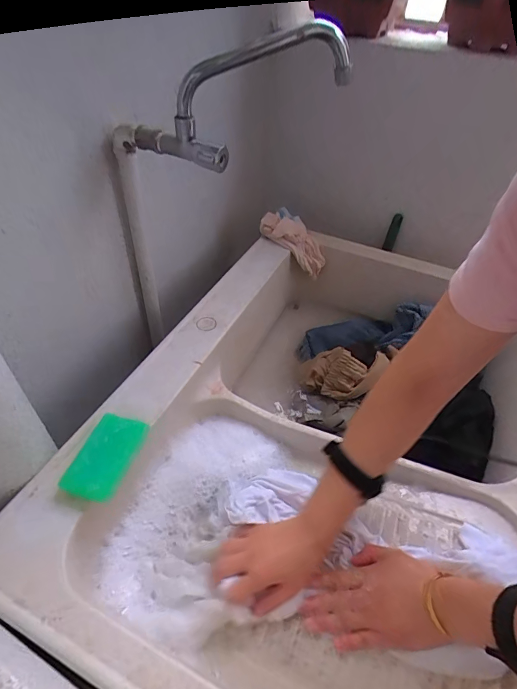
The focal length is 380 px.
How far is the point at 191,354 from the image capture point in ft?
1.97

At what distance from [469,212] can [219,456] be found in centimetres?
75.1

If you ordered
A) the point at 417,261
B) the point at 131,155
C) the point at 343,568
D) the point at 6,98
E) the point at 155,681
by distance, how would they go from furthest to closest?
the point at 417,261
the point at 131,155
the point at 343,568
the point at 6,98
the point at 155,681

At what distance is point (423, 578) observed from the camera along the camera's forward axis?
1.341 ft

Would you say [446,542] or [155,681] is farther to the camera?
[446,542]

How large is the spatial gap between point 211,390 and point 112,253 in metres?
0.27

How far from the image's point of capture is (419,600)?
396mm

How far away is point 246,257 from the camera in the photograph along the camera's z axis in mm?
793

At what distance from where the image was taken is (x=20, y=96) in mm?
378

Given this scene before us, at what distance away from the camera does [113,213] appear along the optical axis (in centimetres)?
57.7

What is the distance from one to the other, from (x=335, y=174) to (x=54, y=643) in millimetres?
926

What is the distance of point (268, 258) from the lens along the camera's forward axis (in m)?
0.81

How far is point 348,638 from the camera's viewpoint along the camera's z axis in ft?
1.33

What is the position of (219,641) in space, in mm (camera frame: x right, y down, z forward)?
(-45, 339, 431)

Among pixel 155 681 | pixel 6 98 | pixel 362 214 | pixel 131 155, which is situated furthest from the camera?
pixel 362 214

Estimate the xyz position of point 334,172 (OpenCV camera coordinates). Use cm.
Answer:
(17.6, -39.6, 87.2)

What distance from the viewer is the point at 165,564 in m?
0.48

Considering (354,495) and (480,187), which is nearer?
(354,495)

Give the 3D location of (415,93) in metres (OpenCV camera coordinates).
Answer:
(0.297, -0.477, 0.718)

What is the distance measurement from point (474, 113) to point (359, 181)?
0.25m

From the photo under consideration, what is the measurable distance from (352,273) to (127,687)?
817 millimetres

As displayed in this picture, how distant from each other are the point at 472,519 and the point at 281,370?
468mm

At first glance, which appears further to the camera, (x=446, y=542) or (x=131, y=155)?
(x=131, y=155)
